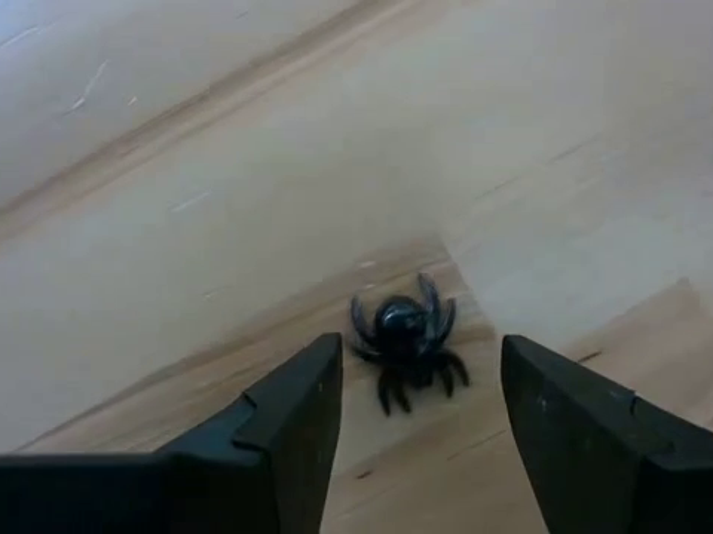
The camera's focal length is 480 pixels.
sensor-to-black spider distance (centimeters):
12
